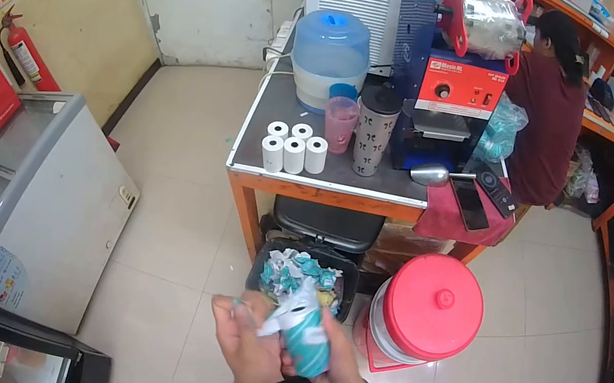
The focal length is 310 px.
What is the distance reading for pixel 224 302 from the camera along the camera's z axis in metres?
0.32

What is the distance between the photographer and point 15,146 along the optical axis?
0.93 m

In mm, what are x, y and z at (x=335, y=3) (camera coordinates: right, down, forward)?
(100, -534, 774)

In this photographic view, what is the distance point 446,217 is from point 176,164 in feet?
5.08

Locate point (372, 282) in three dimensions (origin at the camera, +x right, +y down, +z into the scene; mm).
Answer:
(299, 403, 1318)

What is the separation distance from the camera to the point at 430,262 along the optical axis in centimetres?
88.9

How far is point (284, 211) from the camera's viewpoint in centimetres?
104.9

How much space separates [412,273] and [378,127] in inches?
18.67

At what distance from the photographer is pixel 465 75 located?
536 mm

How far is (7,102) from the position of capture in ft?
2.73

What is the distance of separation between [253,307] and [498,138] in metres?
0.75

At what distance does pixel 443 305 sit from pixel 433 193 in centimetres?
32.8

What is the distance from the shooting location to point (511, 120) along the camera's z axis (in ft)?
2.28

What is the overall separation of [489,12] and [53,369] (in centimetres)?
164.0

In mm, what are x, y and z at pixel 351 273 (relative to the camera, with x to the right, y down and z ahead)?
(159, 285, 1052)

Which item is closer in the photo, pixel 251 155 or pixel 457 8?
pixel 457 8

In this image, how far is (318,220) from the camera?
1.03 meters

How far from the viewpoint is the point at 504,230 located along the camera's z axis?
0.73 meters

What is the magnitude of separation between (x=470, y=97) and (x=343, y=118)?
314 millimetres
